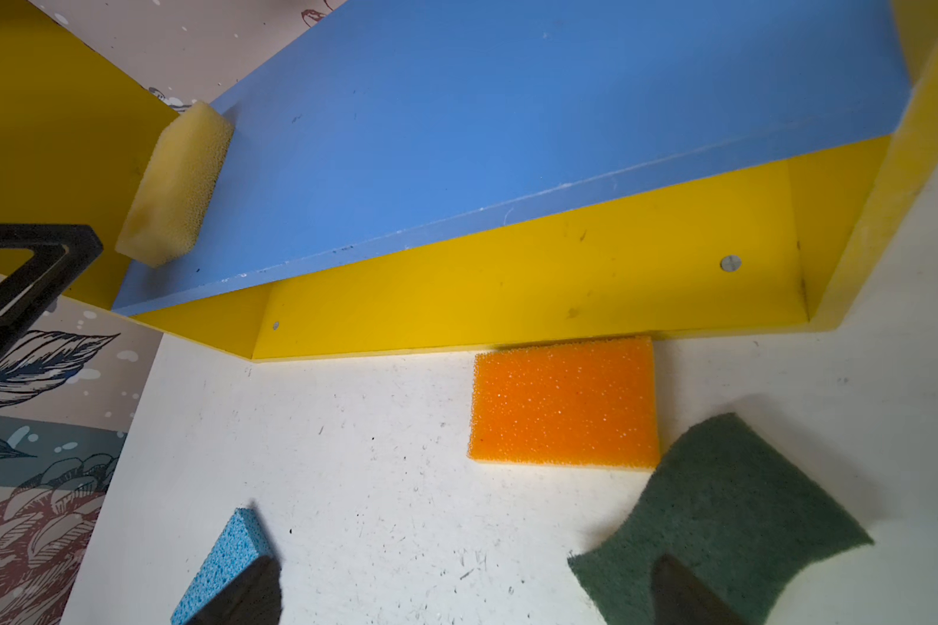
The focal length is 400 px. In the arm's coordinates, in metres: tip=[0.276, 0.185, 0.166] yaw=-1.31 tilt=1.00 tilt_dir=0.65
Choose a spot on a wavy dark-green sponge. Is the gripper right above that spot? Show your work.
Wavy dark-green sponge: at (722, 507)
Where the gripper would land: (603, 561)
Gap right in the image ≈ 0.057 m
Gap up in the image ≈ 0.022 m
Image right, in the arm's axes = (cos(yaw), sin(yaw)) = (cos(-1.31), sin(-1.31)) = (0.258, -0.966)
Image up, in the arm's axes = (-sin(yaw), cos(yaw)) = (0.966, 0.258)
Move = gap right * image right + gap up * image up = 0.057 * (0.258, -0.966) + 0.022 * (0.966, 0.258) = (0.036, -0.049) m
Target = tip + move = (0.276, 0.185) + (0.036, -0.049) = (0.312, 0.136) m
Length of the move = sqrt(0.036^2 + (-0.049)^2) = 0.061 m
Lined up (within 0.02 m)? 0.061 >= 0.02, so no
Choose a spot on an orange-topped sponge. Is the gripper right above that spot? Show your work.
Orange-topped sponge: at (562, 401)
Where the gripper would land: (603, 561)
Gap right in the image ≈ -0.013 m
Gap up in the image ≈ 0.080 m
Image right, in the arm's axes = (cos(yaw), sin(yaw)) = (cos(-1.31), sin(-1.31)) = (0.258, -0.966)
Image up, in the arm's axes = (-sin(yaw), cos(yaw)) = (0.966, 0.258)
Move = gap right * image right + gap up * image up = -0.013 * (0.258, -0.966) + 0.080 * (0.966, 0.258) = (0.074, 0.033) m
Target = tip + move = (0.276, 0.185) + (0.074, 0.033) = (0.350, 0.218) m
Length of the move = sqrt(0.074^2 + 0.033^2) = 0.081 m
Lined up (within 0.02 m)? 0.081 >= 0.02, so no
